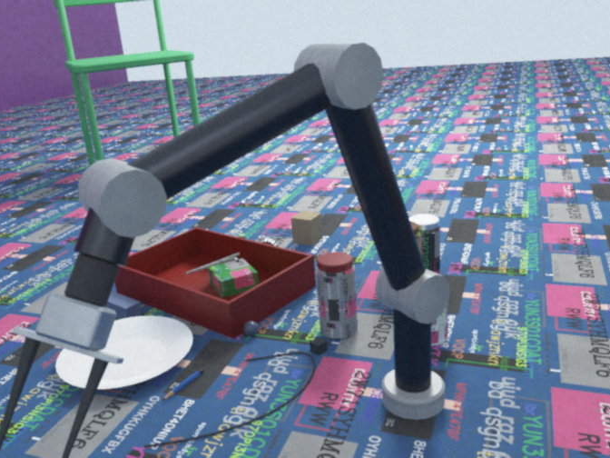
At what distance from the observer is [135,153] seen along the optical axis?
280.2cm

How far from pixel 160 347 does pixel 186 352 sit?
0.275 feet

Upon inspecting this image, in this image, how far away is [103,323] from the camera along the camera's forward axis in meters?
0.585

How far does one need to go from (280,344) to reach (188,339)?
6.71 inches

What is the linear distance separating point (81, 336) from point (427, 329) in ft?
1.571

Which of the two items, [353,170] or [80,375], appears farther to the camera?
[80,375]

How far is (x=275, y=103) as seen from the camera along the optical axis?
63.5 cm

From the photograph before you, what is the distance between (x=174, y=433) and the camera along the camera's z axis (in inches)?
34.56

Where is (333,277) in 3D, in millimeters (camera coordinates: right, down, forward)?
(50, 85, 1044)

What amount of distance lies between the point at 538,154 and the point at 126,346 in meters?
1.701

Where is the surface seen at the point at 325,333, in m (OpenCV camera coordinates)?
(0.037, 0.193, 1.096)

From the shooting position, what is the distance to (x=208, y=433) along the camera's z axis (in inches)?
34.07

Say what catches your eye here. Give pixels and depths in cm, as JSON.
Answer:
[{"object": "box", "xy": [232, 277], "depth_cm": 128.2}, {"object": "cube", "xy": [318, 345], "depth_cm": 103.9}, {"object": "plate", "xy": [139, 349], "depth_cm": 110.2}, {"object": "block", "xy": [123, 305], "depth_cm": 121.8}]

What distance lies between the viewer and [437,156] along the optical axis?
7.518ft

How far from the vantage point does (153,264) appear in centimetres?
141.3

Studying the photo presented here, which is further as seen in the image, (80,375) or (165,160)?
(80,375)

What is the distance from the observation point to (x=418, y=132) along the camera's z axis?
8.979 ft

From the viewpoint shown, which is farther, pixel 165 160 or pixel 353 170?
pixel 353 170
